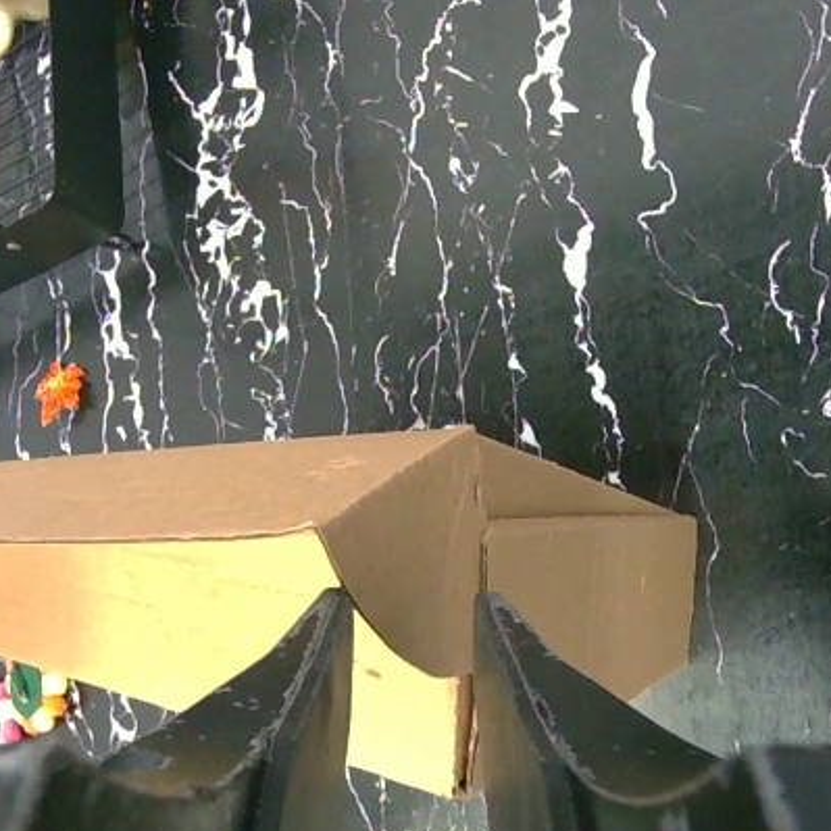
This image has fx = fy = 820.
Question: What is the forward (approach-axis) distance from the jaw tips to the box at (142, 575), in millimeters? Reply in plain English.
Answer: For the fingertips to be even with the box at (142, 575), the arm must advance 61 mm.

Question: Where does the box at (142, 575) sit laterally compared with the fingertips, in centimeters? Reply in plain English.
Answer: Measured left/right from the fingertips, the box at (142, 575) sits 8.2 cm left.

